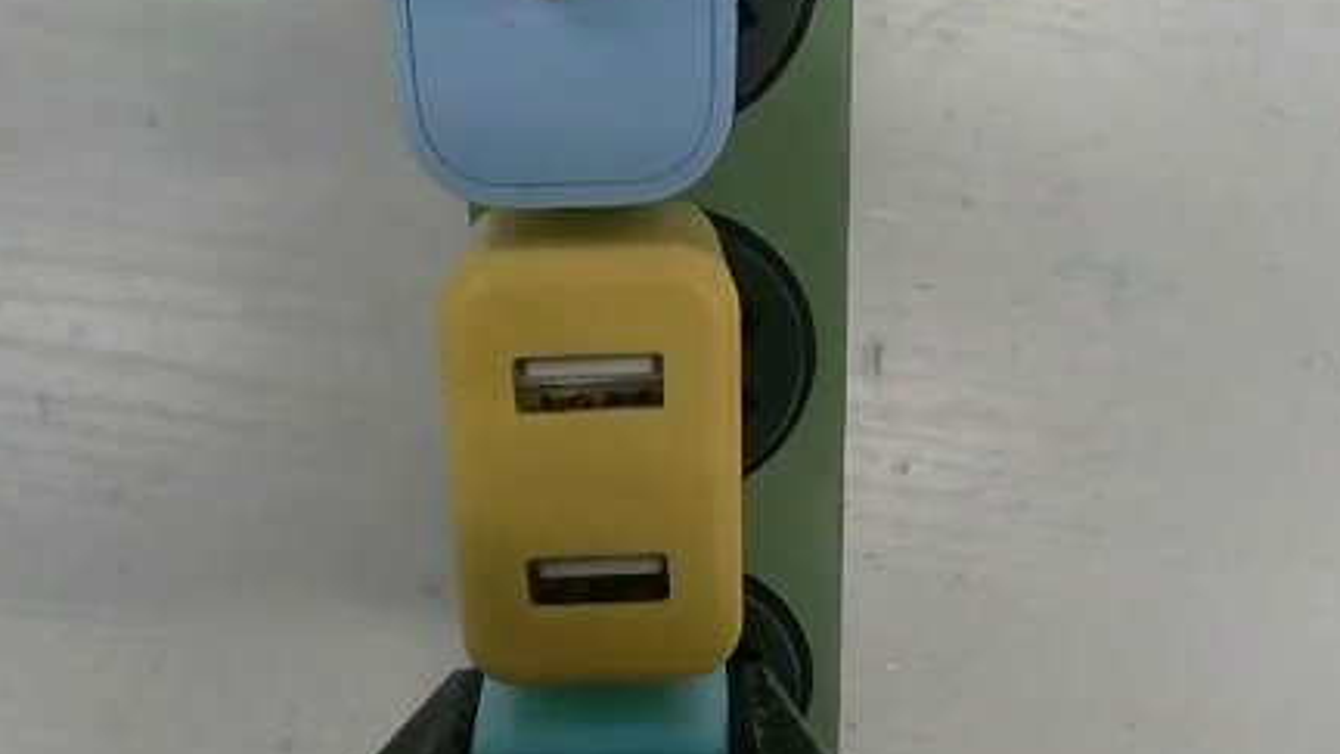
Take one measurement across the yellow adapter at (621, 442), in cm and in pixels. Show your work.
Physical span ~ 2.4 cm
Edges: (447, 448), (738, 439)
Span in pixels = sqrt((738 - 447)**2 + (448 - 439)**2) = 291 px
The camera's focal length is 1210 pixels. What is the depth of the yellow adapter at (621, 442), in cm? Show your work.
Depth = focal length * physical span / span in pixels = 1210 * 2.4 / 291 = 10.0 cm
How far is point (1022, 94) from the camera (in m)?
0.182
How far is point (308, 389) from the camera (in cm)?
17.7
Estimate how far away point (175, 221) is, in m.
0.166
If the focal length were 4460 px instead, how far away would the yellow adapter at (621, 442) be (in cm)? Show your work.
Depth = focal length * physical span / span in pixels = 4460 * 2.4 / 291 = 36.8 cm
